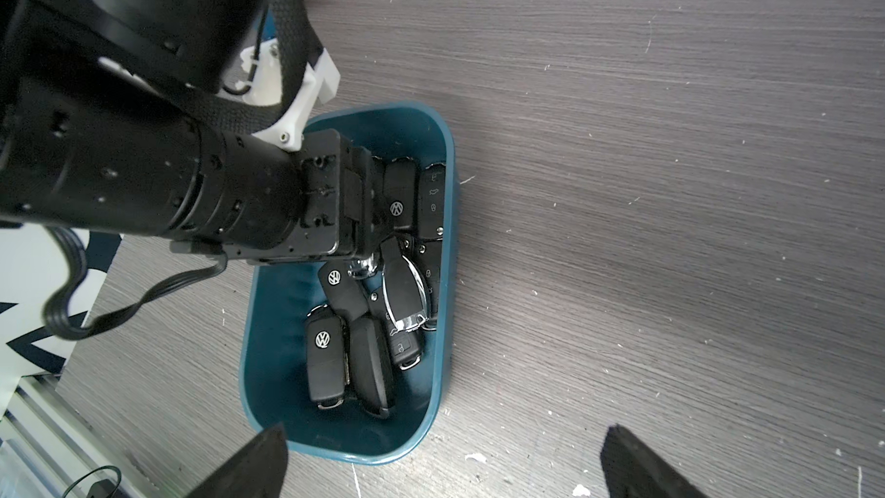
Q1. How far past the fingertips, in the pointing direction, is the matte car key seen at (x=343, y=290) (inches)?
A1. approx. 7.1 in

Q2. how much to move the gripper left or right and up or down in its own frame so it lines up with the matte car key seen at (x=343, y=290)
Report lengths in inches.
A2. left 4.0 in / down 2.6 in

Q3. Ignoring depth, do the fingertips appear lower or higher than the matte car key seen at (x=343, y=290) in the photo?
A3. lower

